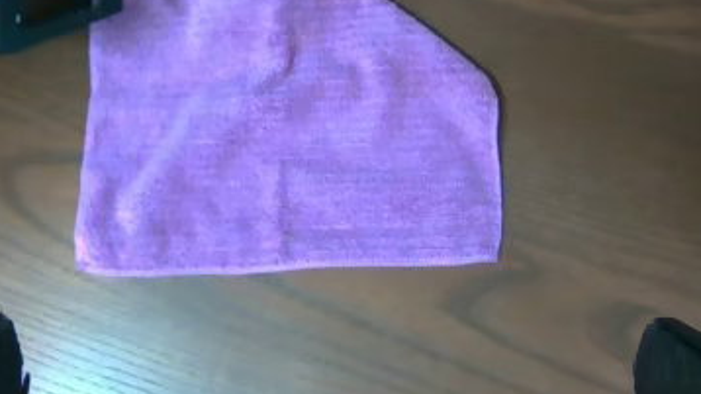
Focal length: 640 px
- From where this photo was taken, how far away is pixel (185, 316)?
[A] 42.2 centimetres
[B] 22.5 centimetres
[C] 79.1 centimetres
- A
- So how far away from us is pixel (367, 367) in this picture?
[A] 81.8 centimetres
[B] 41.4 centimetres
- B
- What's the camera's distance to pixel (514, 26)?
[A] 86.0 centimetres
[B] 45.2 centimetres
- B
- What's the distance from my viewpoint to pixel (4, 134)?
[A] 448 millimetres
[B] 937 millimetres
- A
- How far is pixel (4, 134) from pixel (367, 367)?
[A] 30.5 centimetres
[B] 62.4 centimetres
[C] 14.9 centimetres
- A
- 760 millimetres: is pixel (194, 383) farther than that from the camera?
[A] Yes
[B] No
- B
